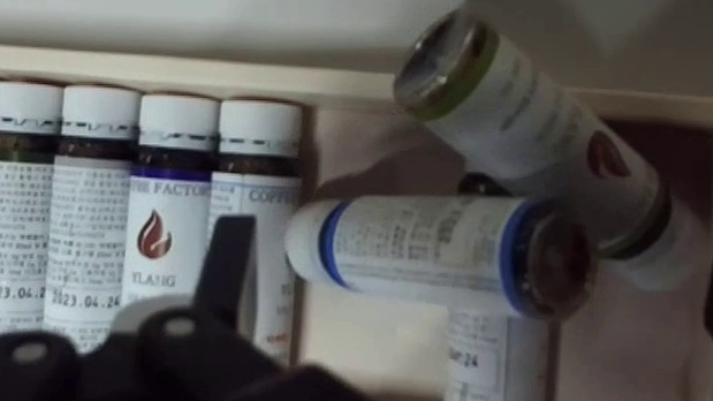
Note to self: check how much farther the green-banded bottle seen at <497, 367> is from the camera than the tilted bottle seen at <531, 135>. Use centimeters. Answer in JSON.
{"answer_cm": 3.3}

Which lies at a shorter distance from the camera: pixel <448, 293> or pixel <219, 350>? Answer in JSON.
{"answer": "pixel <219, 350>"}

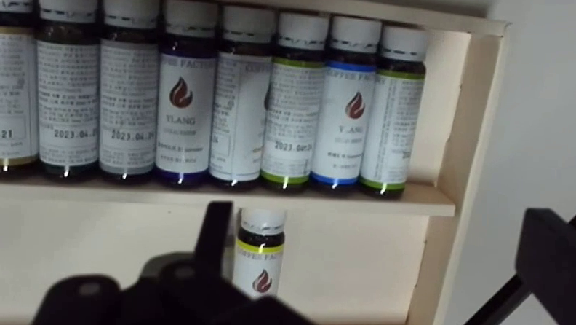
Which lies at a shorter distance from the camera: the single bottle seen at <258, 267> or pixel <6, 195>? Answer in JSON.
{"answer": "pixel <6, 195>"}

